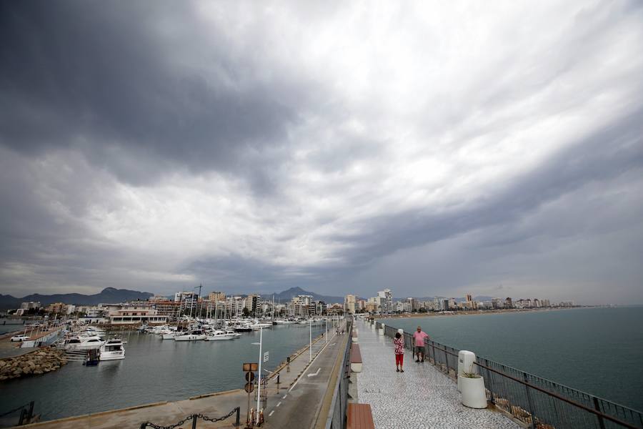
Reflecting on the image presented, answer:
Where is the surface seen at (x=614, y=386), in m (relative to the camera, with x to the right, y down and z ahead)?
(26.39, 15.50, 27.06)

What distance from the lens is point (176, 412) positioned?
1730 cm

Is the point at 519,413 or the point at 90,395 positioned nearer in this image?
the point at 519,413

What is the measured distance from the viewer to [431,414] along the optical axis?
8438 millimetres

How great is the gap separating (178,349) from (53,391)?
3032cm

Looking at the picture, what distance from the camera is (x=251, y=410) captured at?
49.8ft

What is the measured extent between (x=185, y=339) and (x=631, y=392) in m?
77.7

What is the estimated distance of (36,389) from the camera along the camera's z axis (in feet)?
103

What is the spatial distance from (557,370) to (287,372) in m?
30.4

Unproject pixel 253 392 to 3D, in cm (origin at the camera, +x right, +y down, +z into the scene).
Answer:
(-454, 1200, 2019)

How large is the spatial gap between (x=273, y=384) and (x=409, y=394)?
50.3ft

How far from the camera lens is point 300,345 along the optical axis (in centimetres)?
6188

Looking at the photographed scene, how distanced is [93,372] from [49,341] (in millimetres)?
45692

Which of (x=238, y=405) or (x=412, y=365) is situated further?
(x=238, y=405)

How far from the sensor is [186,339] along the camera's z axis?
73.0 metres

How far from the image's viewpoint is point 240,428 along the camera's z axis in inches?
577

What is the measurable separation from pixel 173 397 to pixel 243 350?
3033cm

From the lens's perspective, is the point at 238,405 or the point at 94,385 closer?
the point at 238,405

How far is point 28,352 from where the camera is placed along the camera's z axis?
47.8 m

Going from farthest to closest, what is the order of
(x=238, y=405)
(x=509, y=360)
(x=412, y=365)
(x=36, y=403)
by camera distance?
(x=509, y=360) → (x=36, y=403) → (x=238, y=405) → (x=412, y=365)

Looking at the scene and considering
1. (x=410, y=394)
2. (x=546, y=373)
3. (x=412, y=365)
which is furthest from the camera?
(x=546, y=373)

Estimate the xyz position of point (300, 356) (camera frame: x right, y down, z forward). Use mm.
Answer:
(-2531, 17033, 36031)

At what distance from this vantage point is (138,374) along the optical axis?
37.8m
